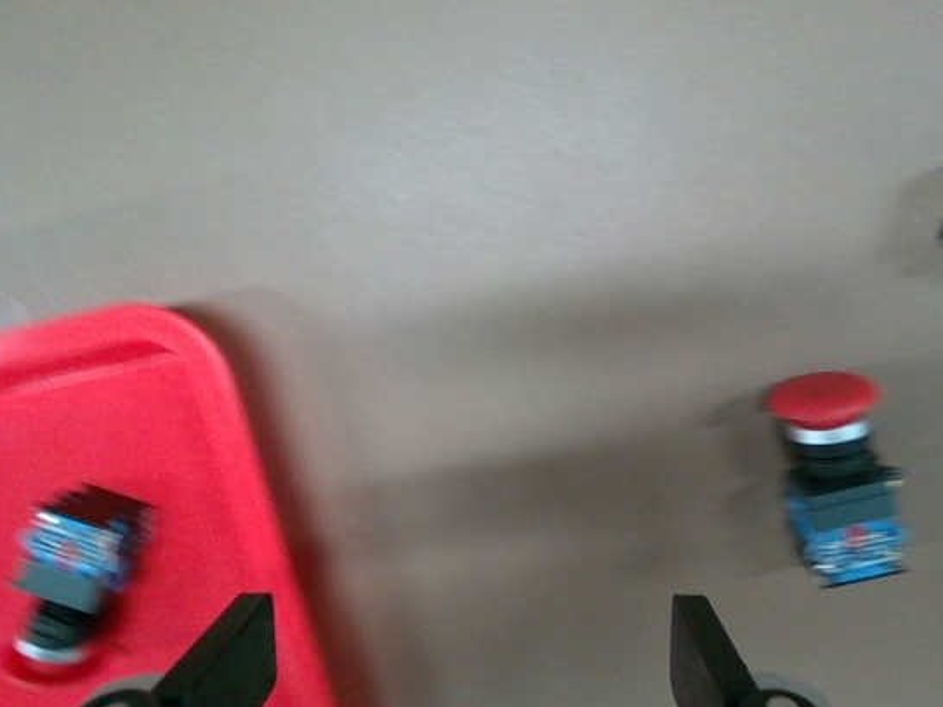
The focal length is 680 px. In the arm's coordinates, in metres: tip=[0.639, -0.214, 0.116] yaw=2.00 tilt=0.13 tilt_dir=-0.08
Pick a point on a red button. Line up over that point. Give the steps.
Red button: at (822, 400)
Spot straight below the gripper: (513, 437)
Offset right in the image: about 0.124 m
Offset up in the image: about 0.021 m
Image right, in the arm's axes = (cos(yaw), sin(yaw)) = (cos(2.00), sin(2.00)) = (-0.416, 0.909)
Image up, in the arm's axes = (-sin(yaw), cos(yaw)) = (-0.909, -0.416)
Move = offset right * image right + offset up * image up = 0.124 * (-0.416, 0.909) + 0.021 * (-0.909, -0.416) = (-0.071, 0.104) m
New position = tip + move = (0.639, -0.214) + (-0.071, 0.104) = (0.568, -0.110) m
Distance to move = sqrt((-0.071)^2 + 0.104^2) = 0.126 m
Lined up already (within 0.02 m)? 0.126 >= 0.02, so no
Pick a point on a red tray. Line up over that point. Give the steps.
Red tray: at (117, 398)
Spot straight below the gripper: (513, 437)
Offset right in the image: about -0.174 m
Offset up in the image: about 0.018 m
Image right, in the arm's axes = (cos(yaw), sin(yaw)) = (cos(2.00), sin(2.00)) = (-0.416, 0.909)
Image up, in the arm's axes = (-sin(yaw), cos(yaw)) = (-0.909, -0.416)
Move = offset right * image right + offset up * image up = -0.174 * (-0.416, 0.909) + 0.018 * (-0.909, -0.416) = (0.056, -0.166) m
New position = tip + move = (0.639, -0.214) + (0.056, -0.166) = (0.695, -0.380) m
Distance to move = sqrt(0.056^2 + (-0.166)^2) = 0.175 m
Lined up already (within 0.02 m)? 0.175 >= 0.02, so no
